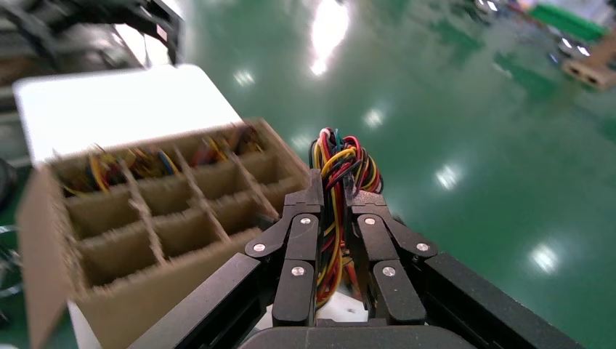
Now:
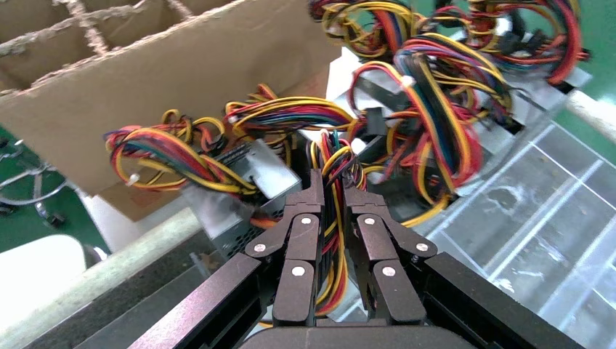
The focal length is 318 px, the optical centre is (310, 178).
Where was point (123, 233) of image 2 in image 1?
out of view
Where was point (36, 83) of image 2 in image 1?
[113, 285]
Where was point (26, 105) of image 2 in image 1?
[104, 299]
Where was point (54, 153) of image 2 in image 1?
[101, 326]
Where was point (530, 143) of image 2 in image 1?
hidden
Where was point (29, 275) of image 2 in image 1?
out of view
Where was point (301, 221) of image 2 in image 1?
on the gripper
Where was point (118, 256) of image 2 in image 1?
out of view
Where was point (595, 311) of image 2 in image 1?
out of view
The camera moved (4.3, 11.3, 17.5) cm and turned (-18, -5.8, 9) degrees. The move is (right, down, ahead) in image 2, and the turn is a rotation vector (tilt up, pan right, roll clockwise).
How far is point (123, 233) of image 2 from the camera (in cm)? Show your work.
Same point in image 1: out of view, so can't triangulate
Depth ≈ 49.1 cm
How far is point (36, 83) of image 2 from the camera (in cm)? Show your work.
Same point in image 1: (113, 285)
Lens distortion: small
Corrected for the turn = (113, 285) rotated by (18, 5.8, -9) degrees = (175, 202)
Shift in x = 175 − 36 = 139 px
Pixels from centre = 175 − 310 = -135 px
Depth = (focal length × move right − pixels from centre × move ahead) / shift = (318 × 4.3 − (-135) × 17.5) / 139 = (1367.4 − (-2362.5)) / 139 = 3729.9 / 139 = 26.8 cm
